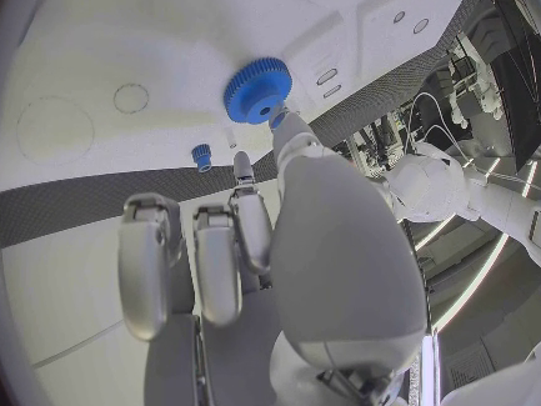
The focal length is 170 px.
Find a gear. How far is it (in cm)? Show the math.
Pixel: (259, 91)
Opposite edges: (230, 118), (284, 64)
Span in the image = sqrt((284 - 230)^2 + (118 - 64)^2) = 76 px
True span: about 5.9 cm
Distance from the camera = focal length * true span / span in the image = 170 * 5.9 / 76 = 13.2 cm
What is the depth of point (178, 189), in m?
0.238
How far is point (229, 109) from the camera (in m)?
0.131
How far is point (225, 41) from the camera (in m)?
0.086
